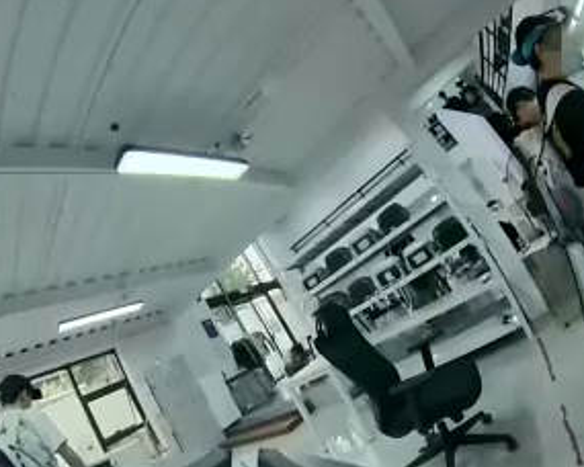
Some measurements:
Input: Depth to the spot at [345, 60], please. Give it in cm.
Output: It's roughly 287.6 cm from the lens.
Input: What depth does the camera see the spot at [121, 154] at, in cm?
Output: Depth: 177.8 cm.
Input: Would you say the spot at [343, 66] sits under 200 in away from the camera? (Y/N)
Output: Y
